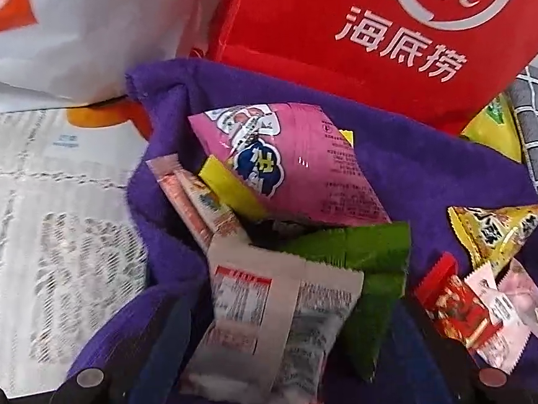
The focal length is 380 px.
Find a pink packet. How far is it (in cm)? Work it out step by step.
Position in the image: (297, 157)
Edges: (256, 199), (336, 125)
Span in pixels = √((336 − 256)² + (199 − 125)²) = 109 px
Physical span ≈ 5.4 cm
Distance = focal length × physical span ÷ span in pixels = 380 × 5.4 ÷ 109 = 18.8 cm
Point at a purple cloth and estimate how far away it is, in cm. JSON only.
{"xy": [452, 170], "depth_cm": 30.5}
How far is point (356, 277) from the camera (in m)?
0.16
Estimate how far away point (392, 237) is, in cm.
16.1
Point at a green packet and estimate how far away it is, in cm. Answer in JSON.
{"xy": [359, 251], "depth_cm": 16.7}
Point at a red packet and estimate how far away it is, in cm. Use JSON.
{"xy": [455, 309], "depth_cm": 20.6}
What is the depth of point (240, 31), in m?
0.21
